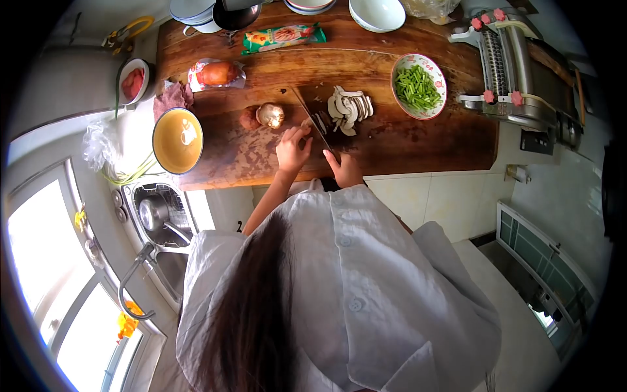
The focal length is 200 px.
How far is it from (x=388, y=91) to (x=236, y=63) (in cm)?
39.9

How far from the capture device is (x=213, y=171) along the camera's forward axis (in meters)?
0.52

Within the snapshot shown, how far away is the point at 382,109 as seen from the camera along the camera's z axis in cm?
47.8

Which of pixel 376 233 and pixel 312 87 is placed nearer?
pixel 376 233

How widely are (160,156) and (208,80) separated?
244 mm

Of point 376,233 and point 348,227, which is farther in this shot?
point 348,227

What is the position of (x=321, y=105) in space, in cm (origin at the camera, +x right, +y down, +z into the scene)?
(2.3, -21.8, 47.5)

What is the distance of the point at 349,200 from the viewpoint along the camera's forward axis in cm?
29.4

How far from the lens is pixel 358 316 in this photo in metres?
0.15

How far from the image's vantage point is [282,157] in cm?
46.1

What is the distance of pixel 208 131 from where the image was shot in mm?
483

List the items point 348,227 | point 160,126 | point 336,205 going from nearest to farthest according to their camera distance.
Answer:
point 348,227 < point 336,205 < point 160,126

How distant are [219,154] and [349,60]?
428 millimetres

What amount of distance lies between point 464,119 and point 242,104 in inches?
26.72

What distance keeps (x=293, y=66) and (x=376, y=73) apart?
219 mm

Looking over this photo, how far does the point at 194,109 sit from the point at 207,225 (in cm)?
40.2

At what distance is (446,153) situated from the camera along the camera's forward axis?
0.54 m

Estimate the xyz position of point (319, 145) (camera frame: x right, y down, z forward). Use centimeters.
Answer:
(2.0, -12.2, 52.0)

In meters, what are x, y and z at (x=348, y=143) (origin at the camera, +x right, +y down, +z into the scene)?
(0.094, -0.126, 0.509)

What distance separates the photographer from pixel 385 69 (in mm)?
441

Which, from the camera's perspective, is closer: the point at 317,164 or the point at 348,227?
the point at 348,227

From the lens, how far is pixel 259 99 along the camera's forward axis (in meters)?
0.46

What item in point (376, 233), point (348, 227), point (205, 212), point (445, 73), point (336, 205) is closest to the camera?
point (376, 233)
